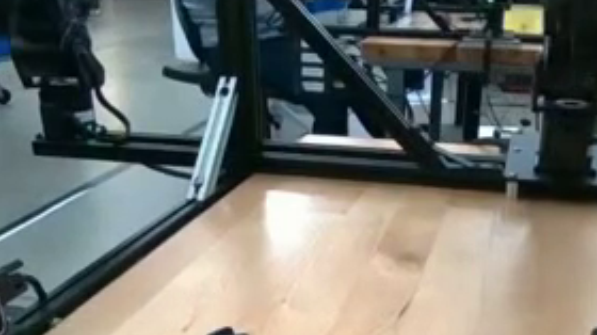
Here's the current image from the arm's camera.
The z-distance from the camera to the spot at 18,240 is 2927 mm.
The offset in depth of the spot at 553,65 relative to the spot at 197,306 is 171 mm.
The distance between the lens and the spot at 18,233 is 3002 mm.
Measured from the camera, the spot at 470,291 is 500 mm away.
Depth comparison of the spot at 418,141 and the spot at 252,329: the farther is the spot at 418,141.
